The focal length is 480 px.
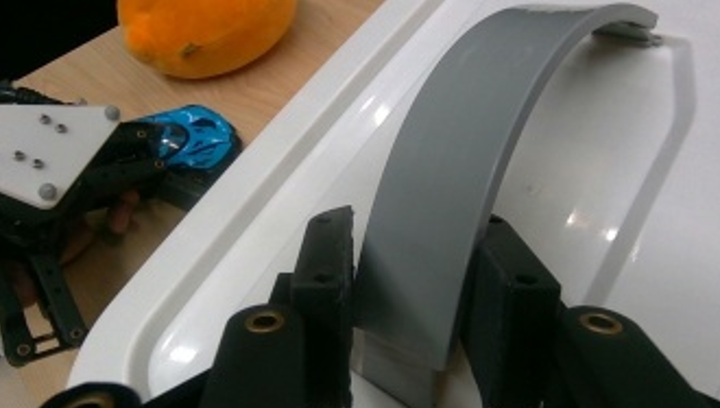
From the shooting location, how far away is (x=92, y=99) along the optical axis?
1.403 feet

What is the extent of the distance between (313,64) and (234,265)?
30.5 cm

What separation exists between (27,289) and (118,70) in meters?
0.28

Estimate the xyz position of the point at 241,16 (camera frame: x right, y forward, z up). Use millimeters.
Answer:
(-92, 372, 144)

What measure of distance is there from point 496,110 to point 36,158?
0.20 metres

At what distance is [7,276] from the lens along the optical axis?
22.6cm

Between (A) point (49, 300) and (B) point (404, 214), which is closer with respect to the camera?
(B) point (404, 214)

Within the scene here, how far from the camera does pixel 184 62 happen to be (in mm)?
386

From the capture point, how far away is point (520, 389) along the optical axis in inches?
2.92

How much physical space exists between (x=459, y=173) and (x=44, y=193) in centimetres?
19.3

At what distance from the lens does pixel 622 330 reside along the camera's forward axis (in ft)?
0.21

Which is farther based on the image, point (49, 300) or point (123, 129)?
point (123, 129)

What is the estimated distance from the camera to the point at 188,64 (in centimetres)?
38.7

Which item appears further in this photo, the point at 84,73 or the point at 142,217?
the point at 84,73

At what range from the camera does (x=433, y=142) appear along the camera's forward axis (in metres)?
0.09

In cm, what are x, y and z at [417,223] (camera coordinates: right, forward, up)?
(1.0, 8.5, -0.4)

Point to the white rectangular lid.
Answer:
(256, 228)

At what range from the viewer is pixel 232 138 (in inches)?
13.78
